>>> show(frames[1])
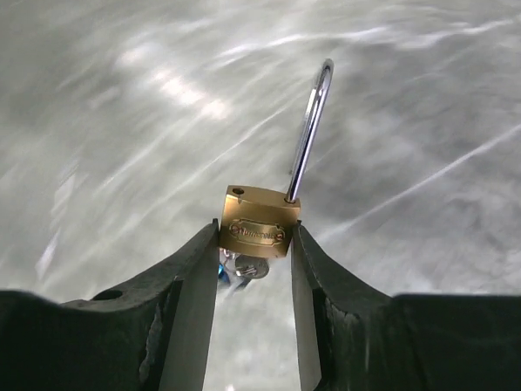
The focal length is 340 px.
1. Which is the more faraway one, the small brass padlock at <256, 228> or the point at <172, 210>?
the point at <172, 210>
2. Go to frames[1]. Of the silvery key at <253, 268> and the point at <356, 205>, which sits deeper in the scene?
the point at <356, 205>
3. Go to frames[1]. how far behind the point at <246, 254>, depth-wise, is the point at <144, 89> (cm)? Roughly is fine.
around 4 centimetres
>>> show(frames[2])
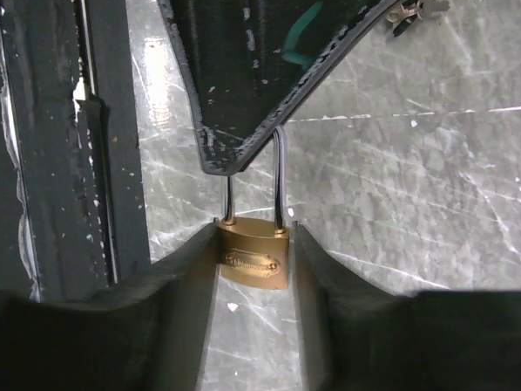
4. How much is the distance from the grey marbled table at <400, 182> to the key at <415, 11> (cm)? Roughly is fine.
around 15 centimetres
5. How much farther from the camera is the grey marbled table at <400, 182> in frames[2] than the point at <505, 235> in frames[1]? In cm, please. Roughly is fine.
14 centimetres
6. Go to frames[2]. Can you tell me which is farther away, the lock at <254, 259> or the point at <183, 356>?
the lock at <254, 259>
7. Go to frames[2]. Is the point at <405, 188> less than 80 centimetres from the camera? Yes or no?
yes
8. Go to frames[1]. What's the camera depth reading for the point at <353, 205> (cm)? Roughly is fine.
around 19 centimetres
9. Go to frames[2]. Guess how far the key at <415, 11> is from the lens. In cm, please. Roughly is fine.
around 28 centimetres
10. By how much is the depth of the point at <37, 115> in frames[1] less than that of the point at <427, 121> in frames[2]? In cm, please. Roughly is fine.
12 centimetres
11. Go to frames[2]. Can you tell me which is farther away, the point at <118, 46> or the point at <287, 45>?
the point at <118, 46>
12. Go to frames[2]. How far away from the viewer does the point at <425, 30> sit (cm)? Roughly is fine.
around 31 centimetres
